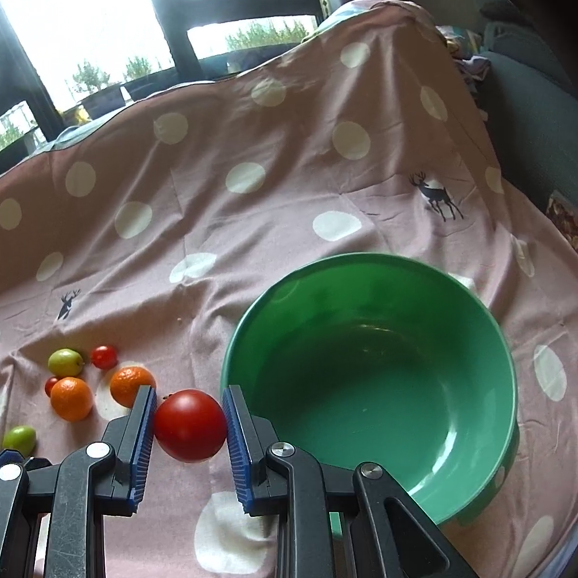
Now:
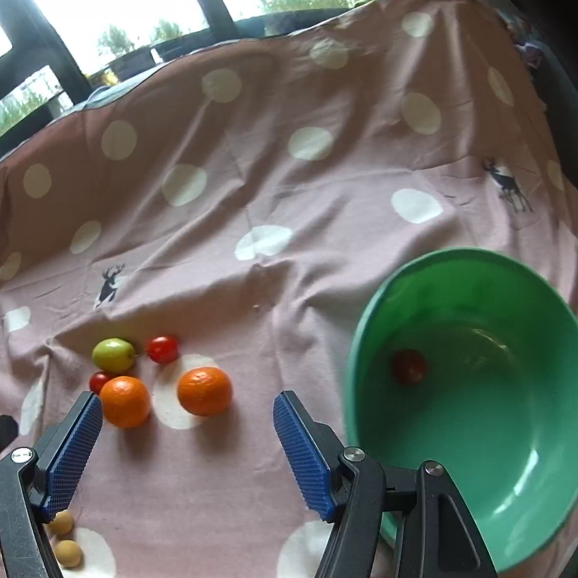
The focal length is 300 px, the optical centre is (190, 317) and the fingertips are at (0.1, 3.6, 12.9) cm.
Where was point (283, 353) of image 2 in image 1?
[195, 354]
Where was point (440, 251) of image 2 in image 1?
[331, 258]
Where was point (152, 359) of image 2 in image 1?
[95, 365]
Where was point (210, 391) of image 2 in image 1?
[133, 385]
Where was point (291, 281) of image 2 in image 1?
[207, 297]
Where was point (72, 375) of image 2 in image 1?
[32, 382]
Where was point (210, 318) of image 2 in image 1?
[142, 330]
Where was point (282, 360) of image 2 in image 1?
[194, 360]
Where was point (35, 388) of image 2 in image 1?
[1, 393]
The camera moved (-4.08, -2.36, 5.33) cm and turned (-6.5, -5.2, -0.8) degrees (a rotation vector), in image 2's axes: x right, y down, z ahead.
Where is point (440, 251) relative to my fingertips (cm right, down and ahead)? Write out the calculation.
Same point in image 1: (331, 258)
Lens distortion: too large to triangulate
Estimated depth ≈ 14.6 cm
Right of the camera ≈ 16.8 cm
Down from the camera ≈ -4.4 cm
From the fingertips = (right, down, depth) - fingertips = (16.8, -4.4, 14.6) - (0.1, 3.6, 12.9) = (16.7, -8.0, 1.7) cm
Between the fingers? no
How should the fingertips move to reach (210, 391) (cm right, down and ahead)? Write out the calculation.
Same point in image 1: (133, 385)
Lens distortion: small
Without the rotation = (133, 385) rotated by (6.5, 5.2, 0.8) degrees = (161, 349)
Parallax in x = 161 - 210 = -49 px
Pixels from centre = 161 - 190 = -29 px
Depth = (focal length * move right - pixels from centre * move ahead) / parallax = (300 * (-4.08) - (-29) * 5.33) / (-49) = (-1224 - (-154.57)) / (-49) = -1069.43 / (-49) = 21.8 cm
Right of the camera ≈ 1.5 cm
Down from the camera ≈ 5.6 cm
From the fingertips = (right, down, depth) - fingertips = (1.5, 5.6, 21.8) - (0.1, 3.6, 12.9) = (1.4, 2.0, 8.9) cm
Between the fingers? no
